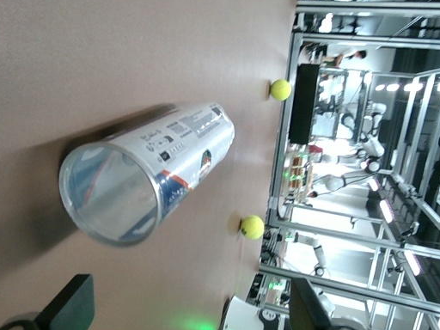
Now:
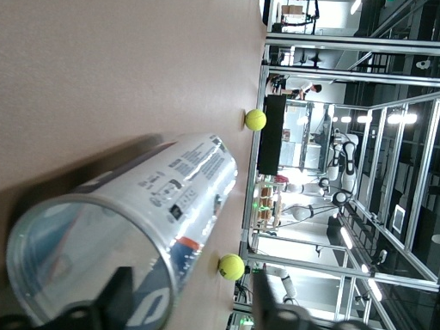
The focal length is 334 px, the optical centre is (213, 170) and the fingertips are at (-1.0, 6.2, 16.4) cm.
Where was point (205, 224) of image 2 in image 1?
[195, 170]
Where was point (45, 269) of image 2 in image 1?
[83, 194]
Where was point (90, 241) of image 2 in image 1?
[112, 177]
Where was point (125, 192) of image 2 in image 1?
[130, 141]
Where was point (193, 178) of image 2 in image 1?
[185, 135]
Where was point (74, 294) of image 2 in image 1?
[101, 212]
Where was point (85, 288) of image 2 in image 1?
[109, 209]
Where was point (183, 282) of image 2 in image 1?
[169, 208]
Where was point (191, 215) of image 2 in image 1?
[179, 160]
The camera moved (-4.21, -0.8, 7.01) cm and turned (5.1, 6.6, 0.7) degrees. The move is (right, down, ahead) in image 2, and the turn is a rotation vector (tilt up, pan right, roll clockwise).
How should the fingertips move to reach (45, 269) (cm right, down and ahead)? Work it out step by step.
In image 1: (83, 194)
Lens distortion: small
Corrected for the turn = (83, 194) rotated by (-5.1, -6.6, -0.7) degrees = (35, 228)
Disparity in y = 228 - 269 = -41 px
Pixels from centre = 228 - 170 = 58 px
Depth = (focal length × move down - pixels from centre × move ahead) / disparity = (334 × (-0.8) - 58 × 7.01) / (-41) = (-267.2 - 406.58) / (-41) = -673.78 / (-41) = 16.4 cm
Right of the camera = (x - centre x) × depth / focal length = (45 - 213) × 16.4 / 334 = -8.2 cm
Down from the camera = (y - centre y) × depth / focal length = (269 - 170) × 16.4 / 334 = 4.9 cm
Offset = (right, down, depth) - fingertips = (-8.2, 4.9, 16.4) - (-1.0, 6.2, 16.4) = (-7.2, -1.3, 0.0) cm
Between the fingers? no
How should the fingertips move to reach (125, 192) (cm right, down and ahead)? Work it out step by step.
In image 1: (130, 141)
Lens distortion: small
Corrected for the turn = (130, 141) rotated by (-5.1, -6.6, -0.7) degrees = (88, 172)
Disparity in x = 88 - 125 = -37 px
Pixels from centre = 88 - 213 = -125 px
Depth = (focal length × move right - pixels from centre × move ahead) / disparity = (334 × (-4.21) - (-125) × 7.01) / (-37) = (-1406.14 - (-876.25)) / (-37) = -529.89 / (-37) = 14.3 cm
Right of the camera = (x - centre x) × depth / focal length = (125 - 213) × 14.3 / 334 = -3.8 cm
Down from the camera = (y - centre y) × depth / focal length = (192 - 170) × 14.3 / 334 = 0.9 cm
Offset = (right, down, depth) - fingertips = (-3.8, 0.9, 14.3) - (-1.0, 6.2, 16.4) = (-2.8, -5.3, -2.1) cm
Between the fingers? no
